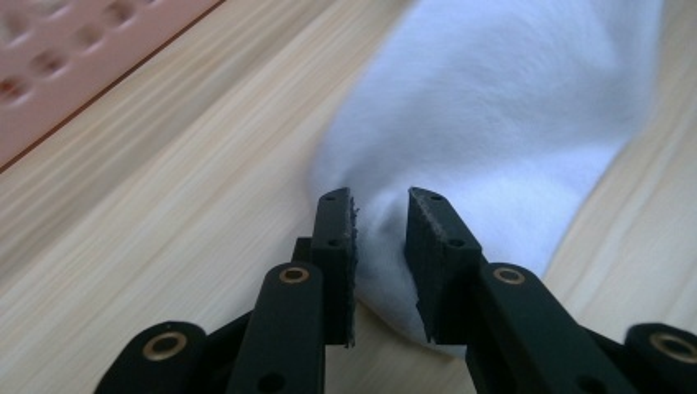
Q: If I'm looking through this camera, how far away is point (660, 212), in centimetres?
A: 11.2 cm
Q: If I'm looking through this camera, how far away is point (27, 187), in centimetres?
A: 13.5 cm
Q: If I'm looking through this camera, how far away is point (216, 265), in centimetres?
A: 11.8 cm
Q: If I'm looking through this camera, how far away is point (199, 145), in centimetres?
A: 13.6 cm
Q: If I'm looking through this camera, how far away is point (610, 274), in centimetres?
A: 10.7 cm
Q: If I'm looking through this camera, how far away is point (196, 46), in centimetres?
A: 15.4 cm
